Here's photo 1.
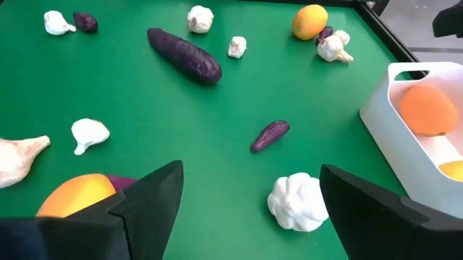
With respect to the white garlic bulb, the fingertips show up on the right side of the frame.
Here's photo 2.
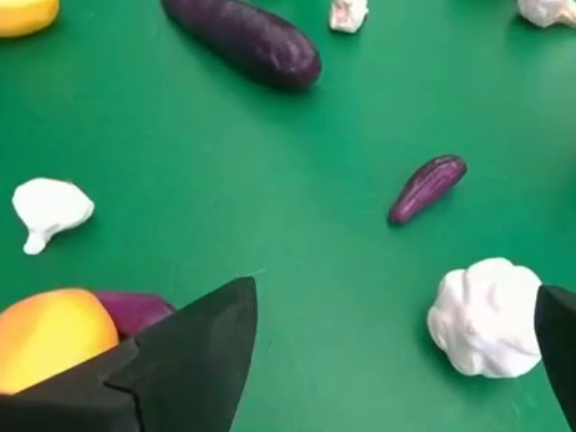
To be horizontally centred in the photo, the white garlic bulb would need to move left.
